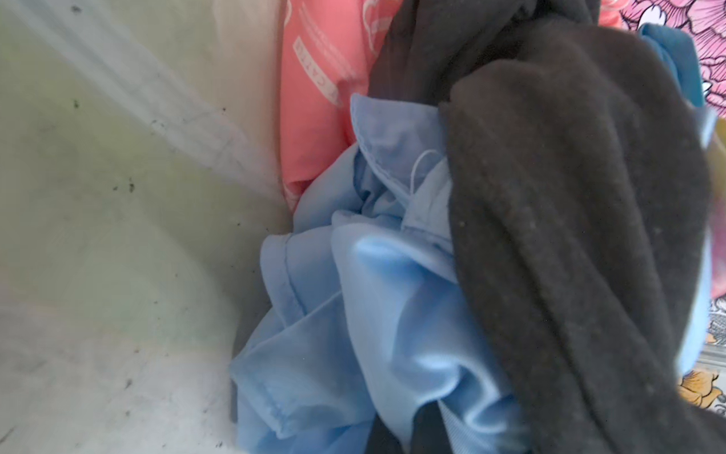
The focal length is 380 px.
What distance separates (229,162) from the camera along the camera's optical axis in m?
0.14

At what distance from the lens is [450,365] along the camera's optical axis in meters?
0.08

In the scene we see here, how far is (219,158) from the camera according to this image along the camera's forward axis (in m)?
0.14

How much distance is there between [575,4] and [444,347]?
0.467ft

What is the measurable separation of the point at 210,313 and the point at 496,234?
105mm

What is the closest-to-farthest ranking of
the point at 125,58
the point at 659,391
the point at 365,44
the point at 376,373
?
1. the point at 659,391
2. the point at 376,373
3. the point at 125,58
4. the point at 365,44

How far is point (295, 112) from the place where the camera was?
0.478 ft

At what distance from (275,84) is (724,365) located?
0.97 metres

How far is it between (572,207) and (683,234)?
2.3 centimetres

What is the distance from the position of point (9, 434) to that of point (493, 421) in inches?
4.27

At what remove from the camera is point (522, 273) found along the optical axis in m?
0.07

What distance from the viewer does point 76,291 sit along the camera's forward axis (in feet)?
0.36

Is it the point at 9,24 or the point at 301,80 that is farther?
the point at 301,80

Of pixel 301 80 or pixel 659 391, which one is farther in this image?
pixel 301 80

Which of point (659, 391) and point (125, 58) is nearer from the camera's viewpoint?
point (659, 391)

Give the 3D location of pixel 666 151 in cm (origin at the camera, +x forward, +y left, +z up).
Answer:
(7.5, -6.7, 1.5)

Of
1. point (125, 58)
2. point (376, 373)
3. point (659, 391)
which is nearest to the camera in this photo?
point (659, 391)

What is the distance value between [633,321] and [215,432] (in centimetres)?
13.8

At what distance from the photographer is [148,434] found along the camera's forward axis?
0.13 m

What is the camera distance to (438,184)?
0.304 ft

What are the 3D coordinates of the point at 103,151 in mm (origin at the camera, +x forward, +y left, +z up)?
(111, 68, 19)

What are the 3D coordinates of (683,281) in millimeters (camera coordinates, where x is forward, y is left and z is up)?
(71, -64, -10)

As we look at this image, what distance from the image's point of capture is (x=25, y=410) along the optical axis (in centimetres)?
10.4
